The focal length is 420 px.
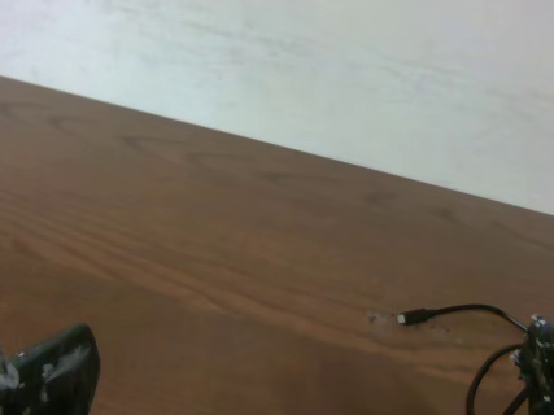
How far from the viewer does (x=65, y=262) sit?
1.160ft

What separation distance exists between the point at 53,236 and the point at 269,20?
1.222 feet

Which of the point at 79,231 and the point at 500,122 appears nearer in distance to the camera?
the point at 79,231

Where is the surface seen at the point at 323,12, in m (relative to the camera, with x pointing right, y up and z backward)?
(0.060, 0.247, -0.534)

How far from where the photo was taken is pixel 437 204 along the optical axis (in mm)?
541

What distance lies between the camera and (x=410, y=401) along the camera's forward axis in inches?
11.08

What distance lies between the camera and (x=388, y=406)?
0.904ft

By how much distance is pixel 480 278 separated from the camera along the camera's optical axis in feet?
1.361

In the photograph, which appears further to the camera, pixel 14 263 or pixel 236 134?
pixel 236 134

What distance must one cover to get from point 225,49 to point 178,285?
37.0 centimetres

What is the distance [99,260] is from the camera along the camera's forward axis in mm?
362

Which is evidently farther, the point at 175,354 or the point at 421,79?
the point at 421,79

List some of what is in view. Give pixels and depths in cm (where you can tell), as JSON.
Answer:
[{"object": "white wall", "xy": [409, 75], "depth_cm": 54.0}, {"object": "black cable", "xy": [415, 317]}]

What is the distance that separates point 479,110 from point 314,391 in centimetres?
43.1

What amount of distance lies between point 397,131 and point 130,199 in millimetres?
358

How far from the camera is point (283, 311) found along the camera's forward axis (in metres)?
0.339

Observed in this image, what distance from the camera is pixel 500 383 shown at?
304mm

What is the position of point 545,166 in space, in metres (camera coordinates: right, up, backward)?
(0.362, 0.055, -0.545)
